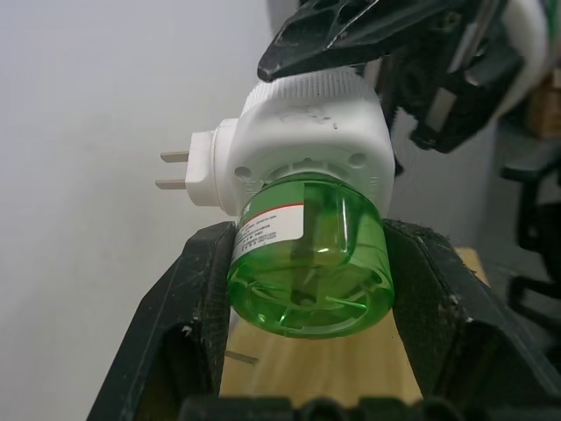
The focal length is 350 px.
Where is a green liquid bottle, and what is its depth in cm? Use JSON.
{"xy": [307, 259], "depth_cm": 7.3}
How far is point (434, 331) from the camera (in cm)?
6.6
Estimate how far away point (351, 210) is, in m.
0.082
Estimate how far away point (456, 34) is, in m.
0.106
